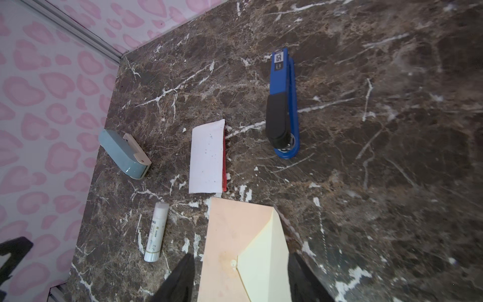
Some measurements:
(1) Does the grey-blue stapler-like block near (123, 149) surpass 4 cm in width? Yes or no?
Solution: yes
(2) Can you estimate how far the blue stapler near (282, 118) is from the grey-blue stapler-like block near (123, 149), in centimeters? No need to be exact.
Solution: Approximately 35 cm.
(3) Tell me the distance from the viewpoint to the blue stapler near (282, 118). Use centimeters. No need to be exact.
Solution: Roughly 20 cm from the viewpoint.
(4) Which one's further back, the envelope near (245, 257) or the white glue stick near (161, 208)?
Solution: That's the white glue stick.
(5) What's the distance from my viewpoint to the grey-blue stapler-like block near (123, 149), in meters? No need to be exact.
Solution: Maybe 0.37 m.
